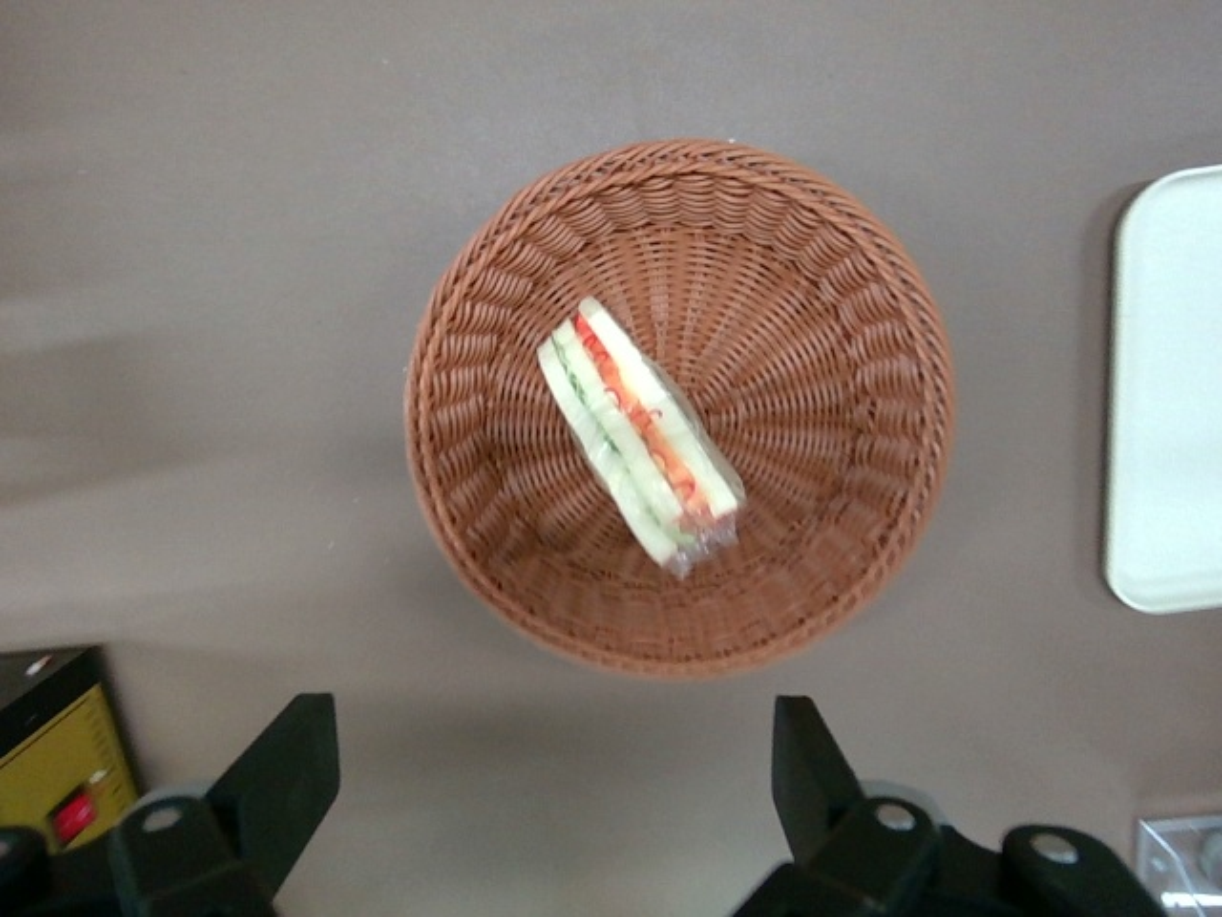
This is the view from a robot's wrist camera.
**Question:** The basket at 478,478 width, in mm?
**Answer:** 288 millimeters.

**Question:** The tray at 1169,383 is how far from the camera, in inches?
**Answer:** 17.3 inches.

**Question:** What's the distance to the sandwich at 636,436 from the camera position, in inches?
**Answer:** 14.0 inches.

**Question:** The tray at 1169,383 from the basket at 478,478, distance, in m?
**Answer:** 0.415 meters.

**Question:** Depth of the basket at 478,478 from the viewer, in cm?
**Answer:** 43.4 centimeters.

